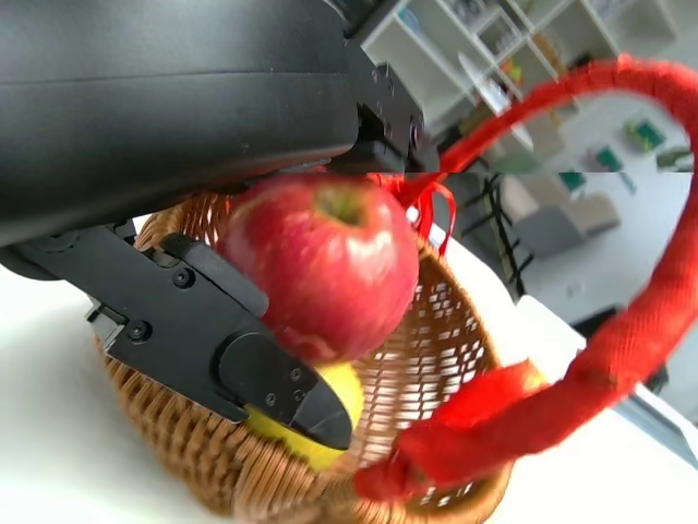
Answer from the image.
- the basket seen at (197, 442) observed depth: 0.5 feet.
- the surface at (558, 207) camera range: 8.3 feet.
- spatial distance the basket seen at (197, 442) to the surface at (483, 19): 13.5 feet.
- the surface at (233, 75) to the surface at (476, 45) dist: 13.6 feet.
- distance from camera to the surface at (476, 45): 11.9 feet.
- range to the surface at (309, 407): 0.4 feet.
